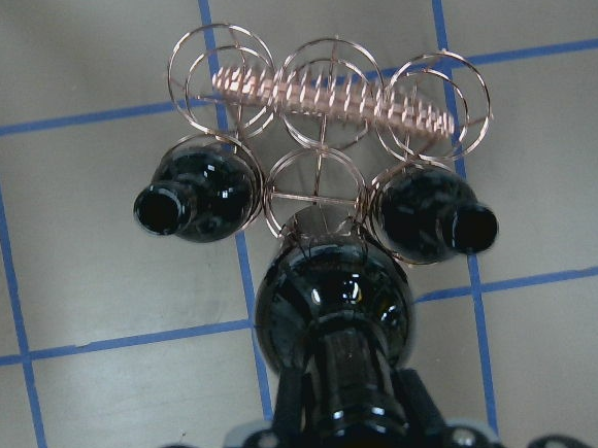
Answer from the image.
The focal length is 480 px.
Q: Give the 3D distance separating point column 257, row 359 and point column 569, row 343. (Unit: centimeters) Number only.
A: 33.3
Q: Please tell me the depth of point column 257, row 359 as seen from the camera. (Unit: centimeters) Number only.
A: 50.6
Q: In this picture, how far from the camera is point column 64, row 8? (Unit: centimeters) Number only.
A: 48.6
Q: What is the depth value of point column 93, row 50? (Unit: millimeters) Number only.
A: 488
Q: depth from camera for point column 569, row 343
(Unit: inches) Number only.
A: 19.6
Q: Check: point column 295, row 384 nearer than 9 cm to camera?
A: Nope.
